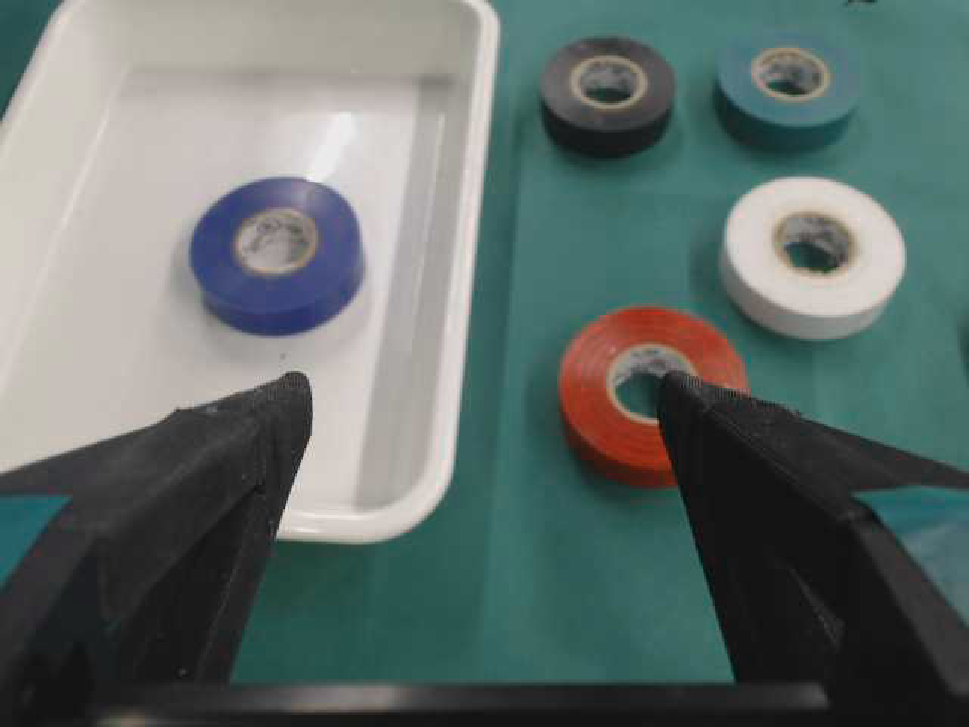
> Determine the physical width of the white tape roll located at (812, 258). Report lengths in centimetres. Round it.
I'd estimate 7 cm.
